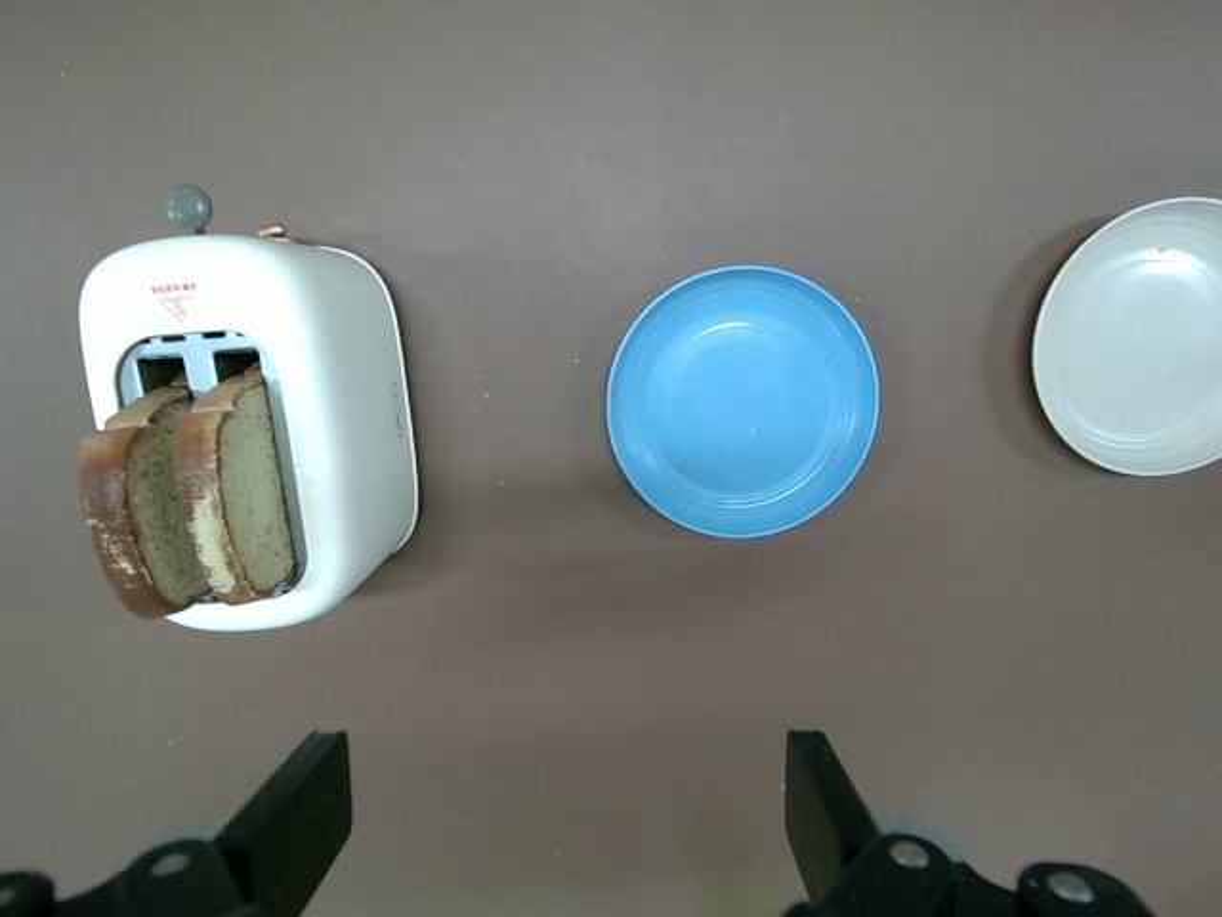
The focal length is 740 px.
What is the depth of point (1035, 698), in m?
0.614
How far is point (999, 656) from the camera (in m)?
0.606
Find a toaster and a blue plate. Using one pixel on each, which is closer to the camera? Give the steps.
Toaster: pixel (354, 383), depth ≈ 44.5 cm
Blue plate: pixel (743, 398), depth ≈ 55.7 cm
Depths: 44.5 < 55.7
Closer: toaster
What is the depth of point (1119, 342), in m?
0.549
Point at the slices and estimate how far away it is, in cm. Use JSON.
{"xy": [188, 493], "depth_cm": 33.7}
